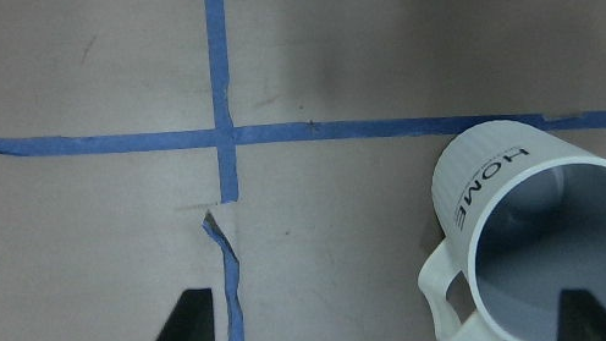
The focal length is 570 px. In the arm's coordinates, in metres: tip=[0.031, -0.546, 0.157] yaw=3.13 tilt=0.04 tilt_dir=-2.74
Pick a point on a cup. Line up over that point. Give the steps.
Cup: pixel (543, 216)
Spot straight below the gripper: (353, 176)
Offset right in the picture ≈ 0.105 m
Offset up in the picture ≈ -0.027 m
Picture right, in the arm's axes = (cos(yaw), sin(yaw)) = (cos(3.13), sin(3.13)) = (-1.000, 0.012)
Picture up, in the arm's axes = (-sin(yaw), cos(yaw)) = (-0.012, -1.000)
Move = offset right × picture right + offset up × picture up = 0.105 × (-1.000, 0.012) + (-0.027) × (-0.012, -1.000) = (-0.105, 0.028) m
Goal = tip + move = (0.031, -0.546) + (-0.105, 0.028) = (-0.074, -0.518) m
Distance to move = √((-0.105)² + 0.028²) = 0.109 m
Lined up already (within 0.02 m)? 0.109 ≥ 0.02, so no
